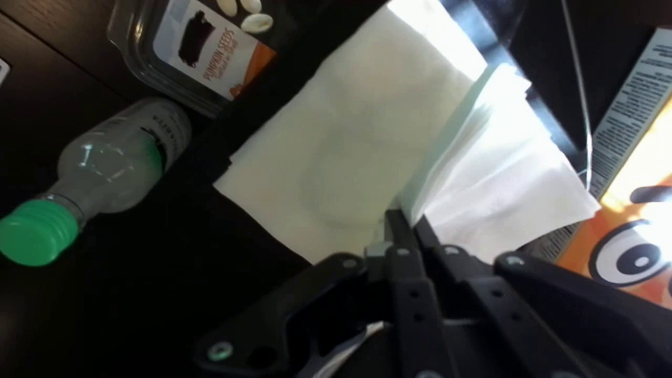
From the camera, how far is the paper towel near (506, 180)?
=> Judging by eye, the paper towel near (506, 180) is 19 cm from the camera.
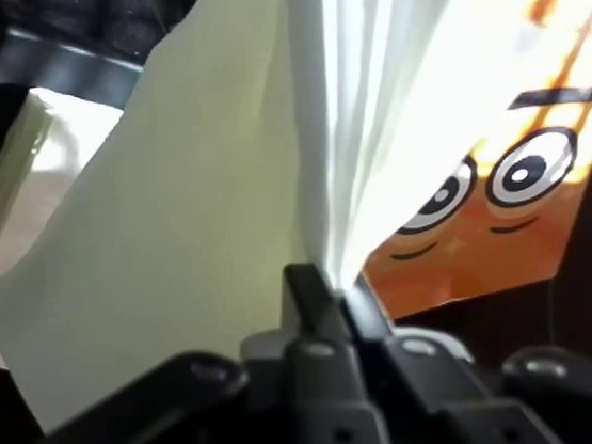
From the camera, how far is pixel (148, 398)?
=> Judging by eye, pixel (148, 398) is 11 cm from the camera.
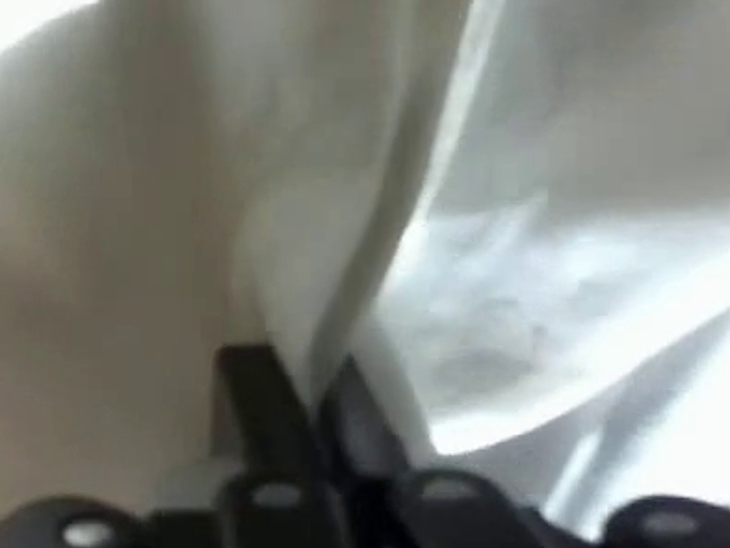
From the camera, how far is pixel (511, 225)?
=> Judging by eye, pixel (511, 225) is 18 cm from the camera.
